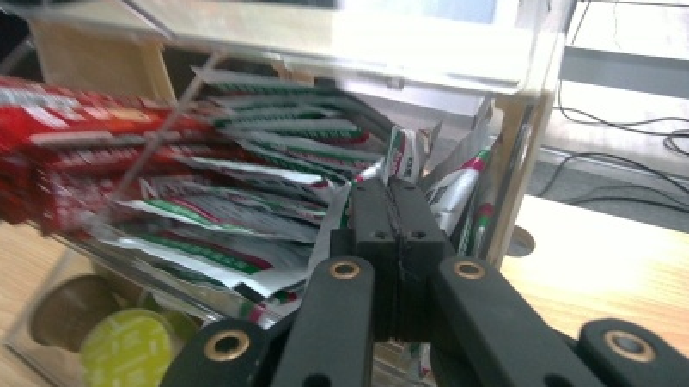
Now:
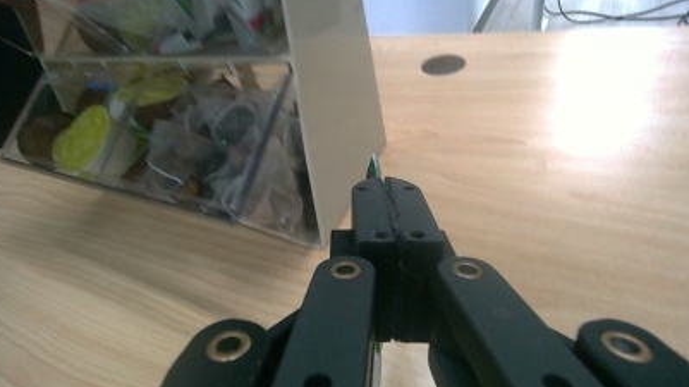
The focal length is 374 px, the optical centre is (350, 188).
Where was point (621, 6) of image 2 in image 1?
[614, 112]
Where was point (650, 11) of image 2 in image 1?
[639, 123]
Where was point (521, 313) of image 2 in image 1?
on the gripper
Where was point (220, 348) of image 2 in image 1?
on the gripper
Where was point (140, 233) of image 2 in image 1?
out of view
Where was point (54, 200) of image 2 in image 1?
[47, 349]
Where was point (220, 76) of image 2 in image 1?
hidden
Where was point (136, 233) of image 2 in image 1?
out of view
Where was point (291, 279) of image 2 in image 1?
out of view
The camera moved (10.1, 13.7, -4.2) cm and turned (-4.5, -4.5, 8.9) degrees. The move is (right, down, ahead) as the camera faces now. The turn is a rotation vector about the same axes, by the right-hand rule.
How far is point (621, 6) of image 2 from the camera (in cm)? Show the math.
In image 1: (614, 112)
Lens distortion: small
Corrected for the turn = (614, 112) rotated by (4.5, 4.5, -8.9) degrees = (649, 29)
Disparity in x = 649 − 621 = 28 px
Pixels from centre = 649 − 350 = 299 px
Depth = (focal length × move right − pixels from centre × move ahead) ÷ disparity = (374 × 10.1 − 299 × (-4.2)) ÷ 28 = (3777.4 − (-1255.8)) ÷ 28 = 5033.2 ÷ 28 = 179.8 cm
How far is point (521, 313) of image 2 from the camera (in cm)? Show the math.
In image 1: it moves with the camera, so can't triangulate
Depth ≈ 5.8 cm
